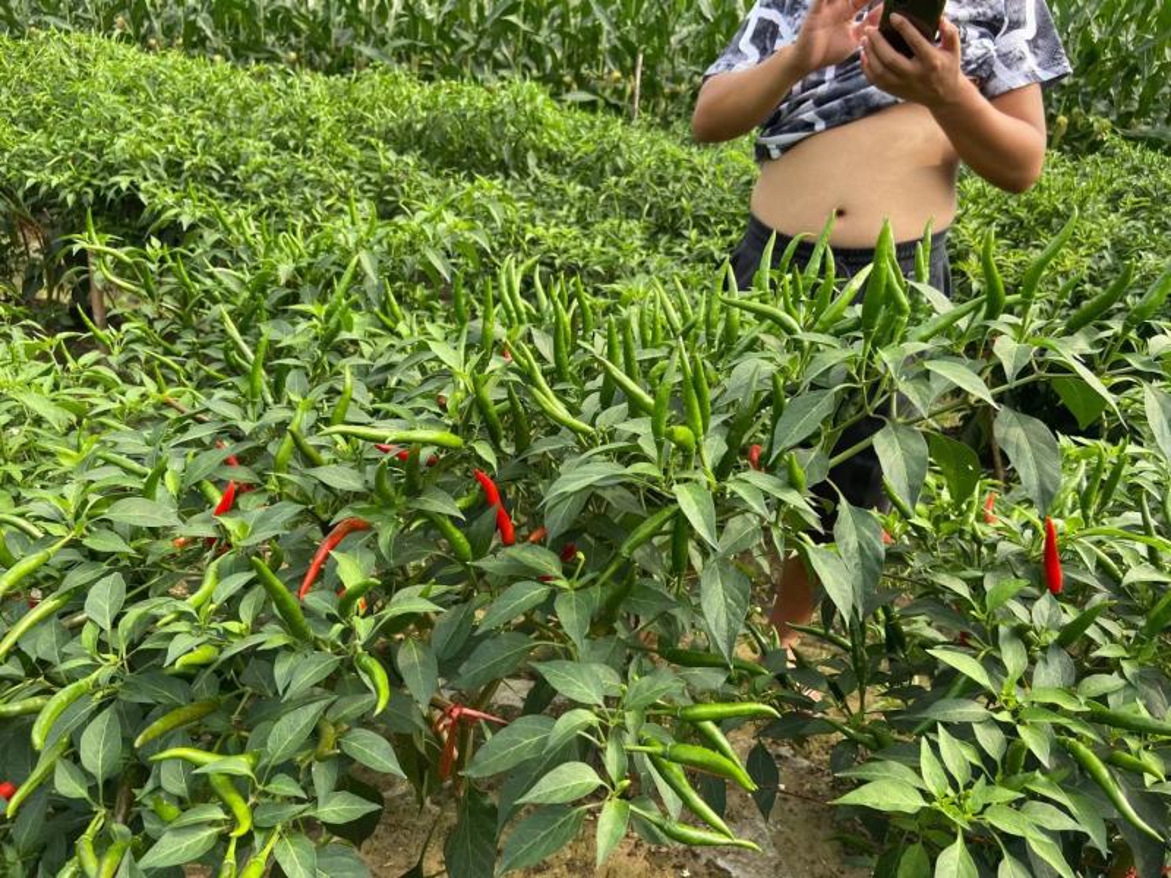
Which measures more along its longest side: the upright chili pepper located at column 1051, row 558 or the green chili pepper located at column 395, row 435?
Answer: The green chili pepper
